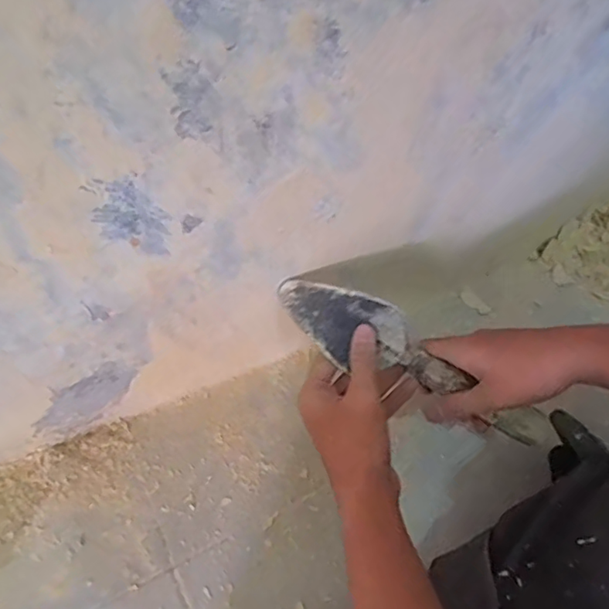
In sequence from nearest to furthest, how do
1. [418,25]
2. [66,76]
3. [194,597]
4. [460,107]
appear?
[66,76] → [418,25] → [460,107] → [194,597]

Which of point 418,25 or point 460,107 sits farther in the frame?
point 460,107

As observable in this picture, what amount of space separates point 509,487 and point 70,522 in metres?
0.388

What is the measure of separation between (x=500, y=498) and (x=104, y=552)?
34.9 cm

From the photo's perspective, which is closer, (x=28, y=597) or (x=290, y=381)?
(x=28, y=597)

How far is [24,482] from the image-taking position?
18.93 inches

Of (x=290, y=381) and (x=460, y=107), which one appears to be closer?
(x=460, y=107)

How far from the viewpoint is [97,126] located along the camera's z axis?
0.277m

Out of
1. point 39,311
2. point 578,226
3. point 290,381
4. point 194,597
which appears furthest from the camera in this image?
point 578,226

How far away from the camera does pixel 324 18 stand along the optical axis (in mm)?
288

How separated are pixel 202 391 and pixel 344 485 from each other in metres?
0.209

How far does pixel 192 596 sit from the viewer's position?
442mm

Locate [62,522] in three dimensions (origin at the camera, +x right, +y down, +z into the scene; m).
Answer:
(-0.204, 0.183, 0.465)

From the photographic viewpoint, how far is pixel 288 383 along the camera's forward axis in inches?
21.60

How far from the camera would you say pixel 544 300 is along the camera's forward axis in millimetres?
617

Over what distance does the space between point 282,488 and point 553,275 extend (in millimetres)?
394

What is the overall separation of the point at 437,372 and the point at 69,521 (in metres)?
0.333

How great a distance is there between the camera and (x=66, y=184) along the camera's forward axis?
0.297 m

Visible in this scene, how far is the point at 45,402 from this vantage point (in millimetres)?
443

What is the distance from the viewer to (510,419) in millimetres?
461

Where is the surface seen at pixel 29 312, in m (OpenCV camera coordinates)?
(-0.177, 0.005, 0.357)

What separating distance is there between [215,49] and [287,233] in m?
0.165

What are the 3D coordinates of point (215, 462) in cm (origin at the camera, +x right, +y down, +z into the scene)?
(-8.1, 14.3, 50.1)
